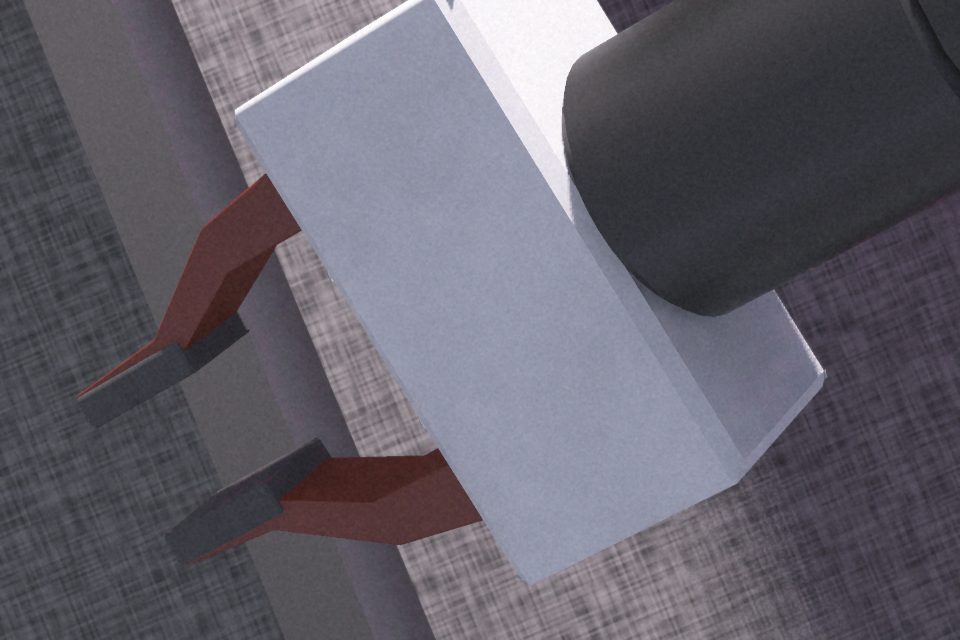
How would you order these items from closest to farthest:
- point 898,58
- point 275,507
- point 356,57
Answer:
point 898,58 → point 356,57 → point 275,507

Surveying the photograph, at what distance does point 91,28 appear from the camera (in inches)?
35.06

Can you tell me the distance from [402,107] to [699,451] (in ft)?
0.28

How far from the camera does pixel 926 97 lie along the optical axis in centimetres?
64.3

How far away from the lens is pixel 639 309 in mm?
682

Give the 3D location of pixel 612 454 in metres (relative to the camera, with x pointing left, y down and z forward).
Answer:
(-0.025, 0.026, 0.694)

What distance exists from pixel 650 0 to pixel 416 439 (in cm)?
23.9

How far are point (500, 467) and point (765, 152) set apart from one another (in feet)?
0.29

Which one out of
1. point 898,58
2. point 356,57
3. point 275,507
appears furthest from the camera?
point 275,507

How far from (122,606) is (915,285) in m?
0.41

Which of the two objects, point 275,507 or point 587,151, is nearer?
point 587,151

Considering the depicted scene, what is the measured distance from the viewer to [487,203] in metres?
0.69

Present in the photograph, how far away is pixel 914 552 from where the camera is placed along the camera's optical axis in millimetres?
1730

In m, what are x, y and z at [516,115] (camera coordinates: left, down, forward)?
(-0.007, -0.038, 0.678)

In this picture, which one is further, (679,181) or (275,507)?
(275,507)

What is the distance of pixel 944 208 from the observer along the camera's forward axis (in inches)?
68.61

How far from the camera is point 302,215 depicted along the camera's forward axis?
2.306 feet

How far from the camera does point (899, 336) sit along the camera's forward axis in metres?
1.74

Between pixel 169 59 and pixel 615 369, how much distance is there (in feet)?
1.85

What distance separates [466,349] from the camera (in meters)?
0.70

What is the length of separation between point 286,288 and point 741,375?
94.2 cm

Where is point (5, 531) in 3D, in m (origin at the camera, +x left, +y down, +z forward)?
(0.226, 0.101, 1.731)

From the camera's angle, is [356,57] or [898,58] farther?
[356,57]
